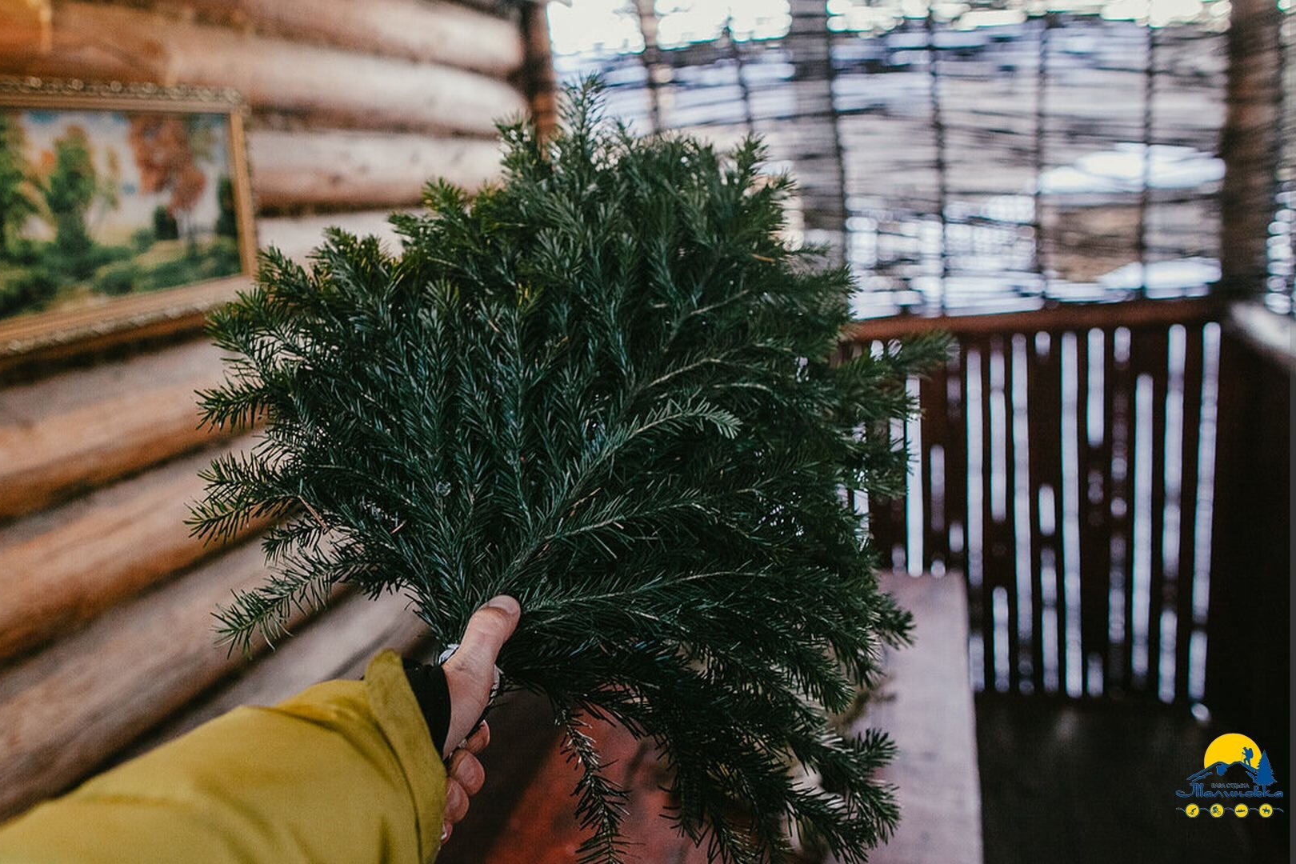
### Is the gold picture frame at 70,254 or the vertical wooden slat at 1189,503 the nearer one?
The gold picture frame

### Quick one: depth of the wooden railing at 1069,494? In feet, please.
10.1 ft

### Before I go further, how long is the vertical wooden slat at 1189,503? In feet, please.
3.0 ft

